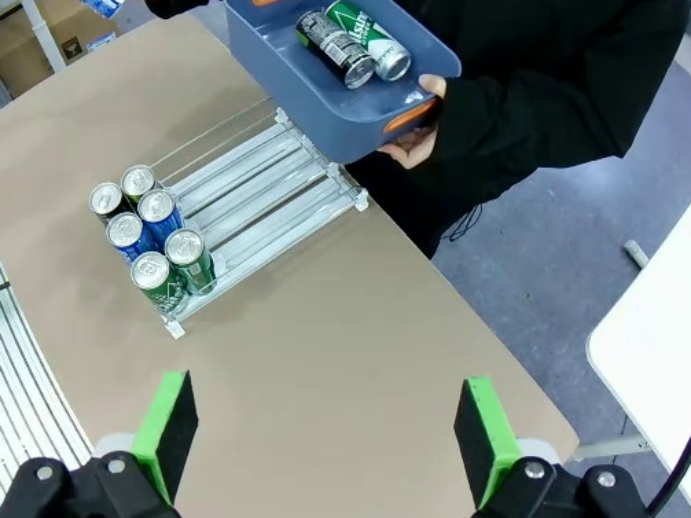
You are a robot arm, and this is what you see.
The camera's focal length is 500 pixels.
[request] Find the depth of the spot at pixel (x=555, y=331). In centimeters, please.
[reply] 174
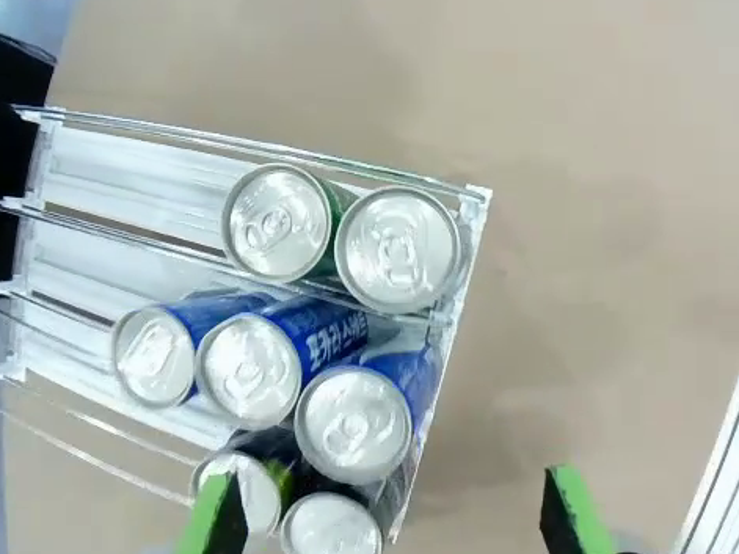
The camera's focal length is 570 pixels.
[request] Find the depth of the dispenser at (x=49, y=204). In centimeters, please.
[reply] 43
